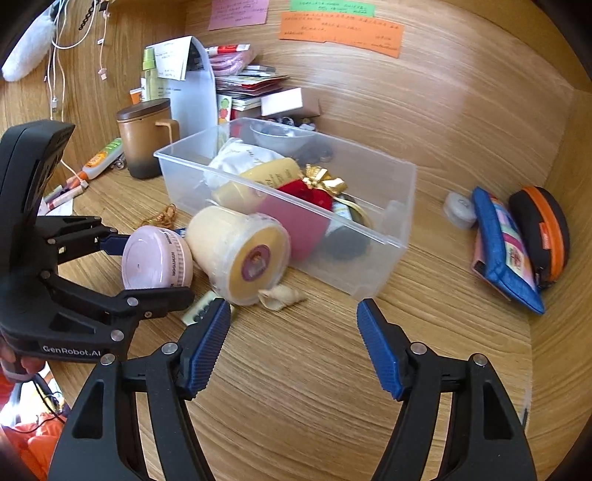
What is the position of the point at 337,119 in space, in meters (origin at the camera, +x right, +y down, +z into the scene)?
(0.077, -0.215, 0.341)

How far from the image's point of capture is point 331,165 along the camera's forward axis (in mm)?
286

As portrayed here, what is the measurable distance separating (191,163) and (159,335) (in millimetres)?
149

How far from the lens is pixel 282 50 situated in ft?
0.962

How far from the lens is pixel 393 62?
0.773 feet

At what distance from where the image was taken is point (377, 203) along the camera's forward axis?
0.284m

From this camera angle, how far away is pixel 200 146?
25.6 cm

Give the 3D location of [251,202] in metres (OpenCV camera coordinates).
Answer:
(-0.032, -0.034, 0.176)

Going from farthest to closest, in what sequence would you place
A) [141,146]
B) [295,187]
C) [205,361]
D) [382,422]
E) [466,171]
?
[466,171]
[141,146]
[295,187]
[382,422]
[205,361]

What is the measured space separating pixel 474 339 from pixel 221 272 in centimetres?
24.1

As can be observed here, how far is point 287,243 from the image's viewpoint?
6.87 inches

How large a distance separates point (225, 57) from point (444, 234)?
1.429 feet

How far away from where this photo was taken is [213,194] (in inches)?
7.77

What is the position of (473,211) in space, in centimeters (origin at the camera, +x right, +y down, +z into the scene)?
(28.7, -5.5, 27.4)

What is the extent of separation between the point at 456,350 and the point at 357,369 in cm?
10.5

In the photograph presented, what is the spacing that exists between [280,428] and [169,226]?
21.8cm

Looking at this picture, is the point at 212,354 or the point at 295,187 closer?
the point at 212,354

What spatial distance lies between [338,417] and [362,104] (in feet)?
1.311

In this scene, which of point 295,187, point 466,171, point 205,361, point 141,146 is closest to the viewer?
point 205,361

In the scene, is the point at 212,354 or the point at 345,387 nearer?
the point at 212,354

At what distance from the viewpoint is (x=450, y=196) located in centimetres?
29.9

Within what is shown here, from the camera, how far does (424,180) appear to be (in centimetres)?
33.1

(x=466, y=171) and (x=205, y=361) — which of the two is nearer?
(x=205, y=361)
